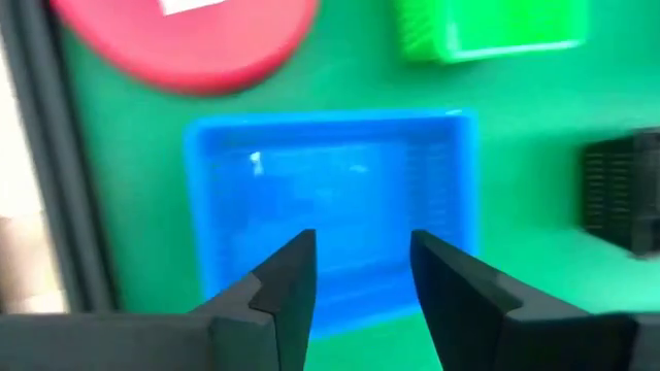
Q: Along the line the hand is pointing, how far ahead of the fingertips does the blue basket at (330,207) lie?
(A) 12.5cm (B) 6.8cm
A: (A)
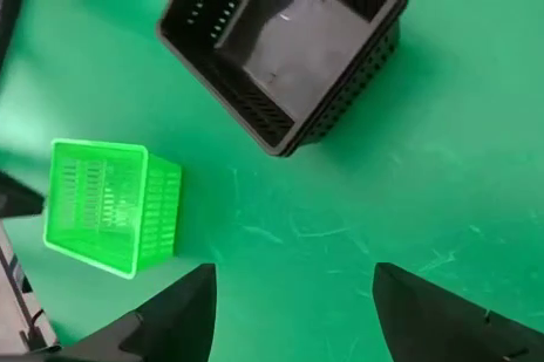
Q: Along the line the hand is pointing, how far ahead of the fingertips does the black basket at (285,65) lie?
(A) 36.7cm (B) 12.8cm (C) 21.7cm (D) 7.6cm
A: (C)
